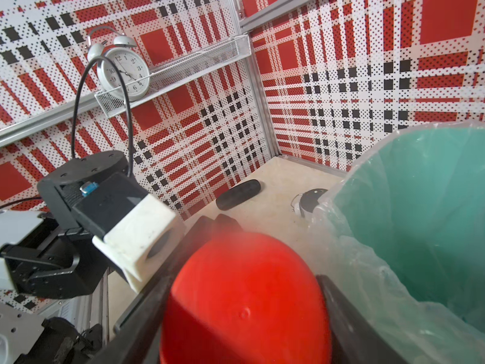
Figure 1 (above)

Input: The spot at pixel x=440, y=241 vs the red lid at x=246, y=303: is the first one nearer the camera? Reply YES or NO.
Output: NO
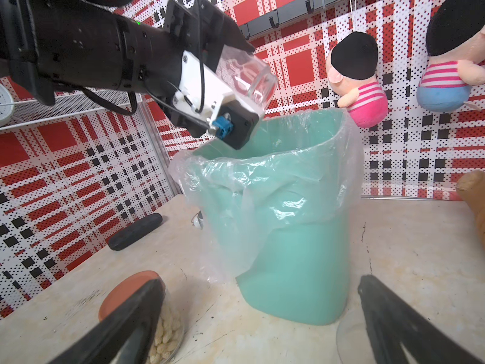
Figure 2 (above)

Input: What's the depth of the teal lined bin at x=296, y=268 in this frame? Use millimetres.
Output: approximately 248 millimeters
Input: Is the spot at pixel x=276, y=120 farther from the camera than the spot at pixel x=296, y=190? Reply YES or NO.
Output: YES
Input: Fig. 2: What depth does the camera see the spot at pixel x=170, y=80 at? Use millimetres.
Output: approximately 199 millimeters
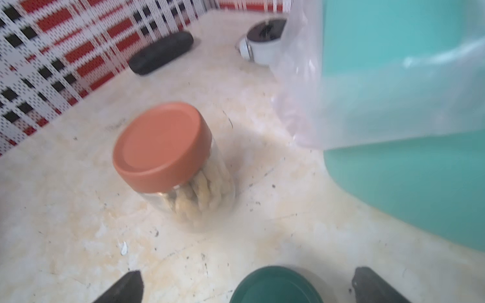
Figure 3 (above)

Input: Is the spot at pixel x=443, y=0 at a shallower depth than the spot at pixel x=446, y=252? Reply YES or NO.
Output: YES
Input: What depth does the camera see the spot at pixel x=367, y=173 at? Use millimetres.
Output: approximately 180 millimeters
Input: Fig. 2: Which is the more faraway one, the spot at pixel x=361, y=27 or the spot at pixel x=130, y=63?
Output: the spot at pixel x=361, y=27
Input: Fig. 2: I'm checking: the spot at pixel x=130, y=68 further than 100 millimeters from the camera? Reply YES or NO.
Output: YES
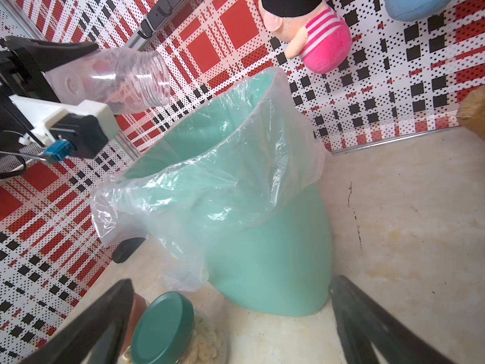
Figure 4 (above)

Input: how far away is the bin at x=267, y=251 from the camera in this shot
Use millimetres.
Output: approximately 207 millimeters
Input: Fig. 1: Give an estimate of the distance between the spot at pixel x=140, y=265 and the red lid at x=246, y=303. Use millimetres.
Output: approximately 62 millimeters
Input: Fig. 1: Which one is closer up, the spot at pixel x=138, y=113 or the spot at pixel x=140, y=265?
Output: the spot at pixel x=140, y=265
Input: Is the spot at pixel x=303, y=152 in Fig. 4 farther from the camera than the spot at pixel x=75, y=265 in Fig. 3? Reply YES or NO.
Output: NO
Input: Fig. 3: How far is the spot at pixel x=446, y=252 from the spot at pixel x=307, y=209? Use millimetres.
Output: approximately 116 millimeters
